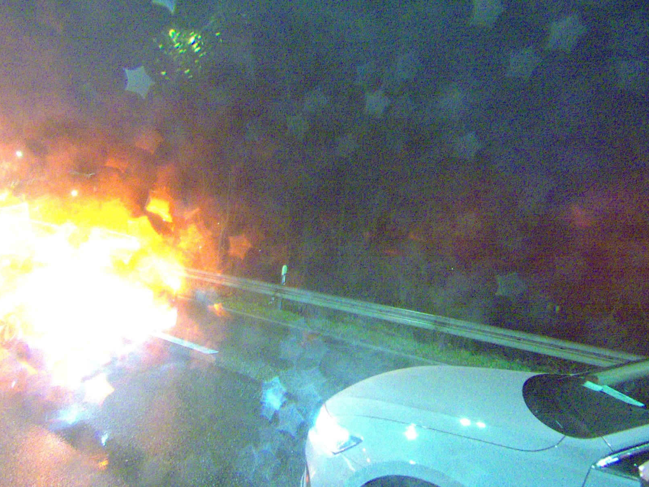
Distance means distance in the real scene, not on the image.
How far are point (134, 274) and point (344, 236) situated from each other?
11.9m

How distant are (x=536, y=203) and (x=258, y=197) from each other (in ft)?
53.7

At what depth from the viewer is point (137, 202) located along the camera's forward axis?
23115mm

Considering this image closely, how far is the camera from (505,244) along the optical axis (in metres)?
24.9

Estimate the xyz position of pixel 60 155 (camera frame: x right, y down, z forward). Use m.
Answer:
(-22.98, -7.39, 33.77)

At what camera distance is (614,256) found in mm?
12415

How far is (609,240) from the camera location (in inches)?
524

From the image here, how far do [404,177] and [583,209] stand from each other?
590cm

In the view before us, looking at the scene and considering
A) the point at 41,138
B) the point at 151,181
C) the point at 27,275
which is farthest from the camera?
the point at 41,138

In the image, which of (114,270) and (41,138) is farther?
(41,138)

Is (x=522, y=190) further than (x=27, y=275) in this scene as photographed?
Yes

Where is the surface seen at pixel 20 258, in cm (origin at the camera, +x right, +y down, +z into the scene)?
(-341, 16, 431)

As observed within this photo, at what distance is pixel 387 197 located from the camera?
545 inches

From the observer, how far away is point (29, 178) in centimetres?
3820

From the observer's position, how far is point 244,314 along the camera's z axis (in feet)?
32.0

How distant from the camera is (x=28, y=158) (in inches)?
1345

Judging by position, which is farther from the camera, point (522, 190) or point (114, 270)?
point (522, 190)

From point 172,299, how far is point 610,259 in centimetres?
1276

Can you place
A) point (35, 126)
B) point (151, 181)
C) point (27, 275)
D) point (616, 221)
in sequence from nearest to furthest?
point (27, 275) < point (616, 221) < point (151, 181) < point (35, 126)

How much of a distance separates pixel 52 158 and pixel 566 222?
36807 millimetres

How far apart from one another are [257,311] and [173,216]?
1276cm

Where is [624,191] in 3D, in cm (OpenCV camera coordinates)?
(948, -158, 1329)

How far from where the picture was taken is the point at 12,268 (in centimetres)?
433
